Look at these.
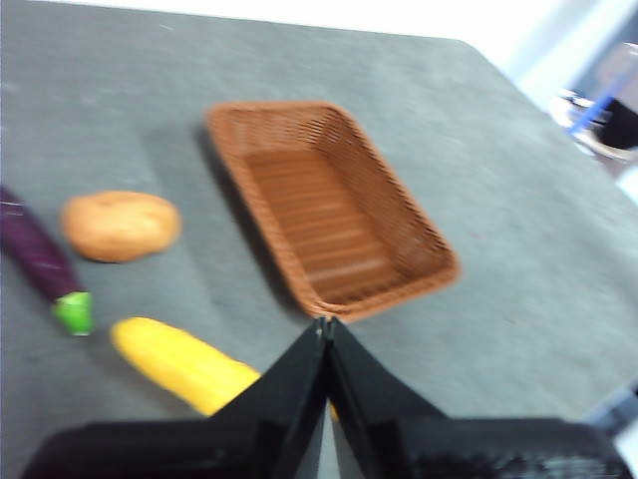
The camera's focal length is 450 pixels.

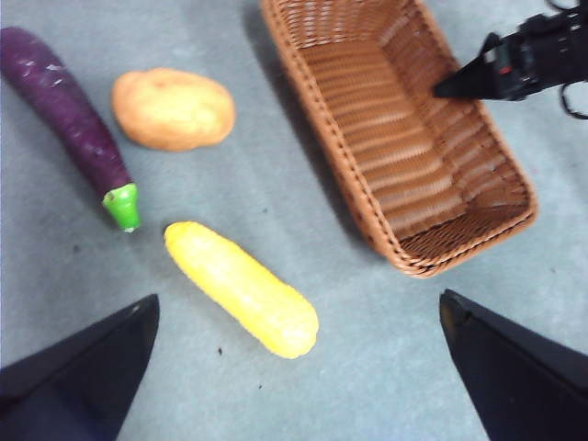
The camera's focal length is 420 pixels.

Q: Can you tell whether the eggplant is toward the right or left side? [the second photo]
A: Left
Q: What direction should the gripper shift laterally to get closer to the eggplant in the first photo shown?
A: Left
